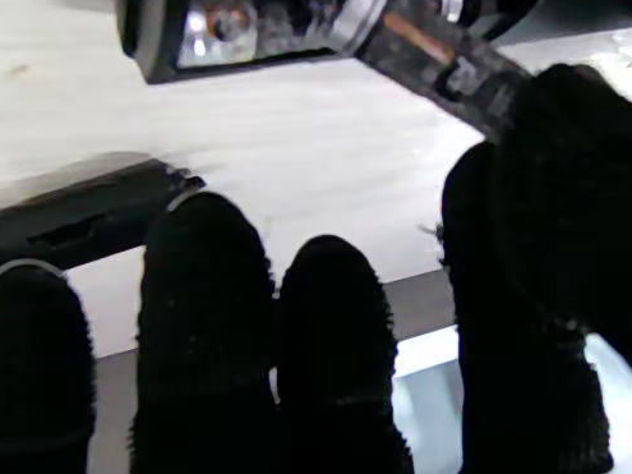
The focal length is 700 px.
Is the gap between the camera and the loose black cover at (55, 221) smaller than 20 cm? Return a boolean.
true
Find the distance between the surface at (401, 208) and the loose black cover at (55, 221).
16.7 cm
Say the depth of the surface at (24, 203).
15.9 cm
